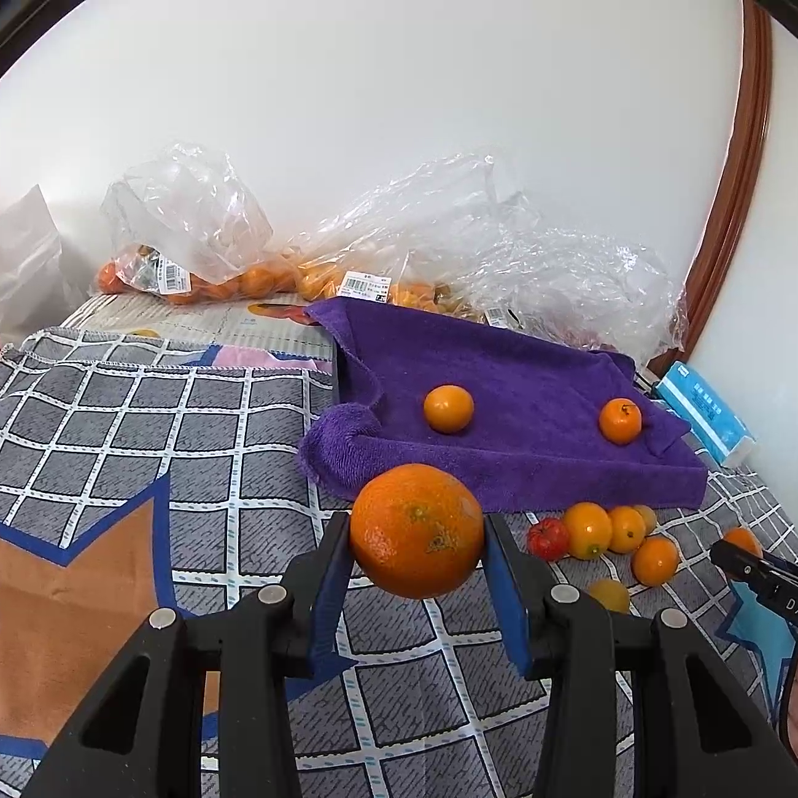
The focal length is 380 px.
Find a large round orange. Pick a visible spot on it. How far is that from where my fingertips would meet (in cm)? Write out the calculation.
Where the fingertips would meet: pixel (416, 524), depth ≈ 13.1 cm
Large round orange: pixel (416, 528), depth ≈ 9.9 cm
Forward = object depth - fingertip depth = 9.9 - 13.1 = -3.2 cm
Right of the fingertips ≈ 0.0 cm
Down from the fingertips ≈ -0.7 cm
Total distance = √(forward² + right² + down²) = √((-3.2)² + 0.0² + (-0.7)²) = 3.3 cm
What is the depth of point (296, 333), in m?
0.320
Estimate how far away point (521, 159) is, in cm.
41.2
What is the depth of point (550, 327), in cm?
43.4
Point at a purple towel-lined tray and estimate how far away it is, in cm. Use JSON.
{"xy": [547, 485], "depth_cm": 20.8}
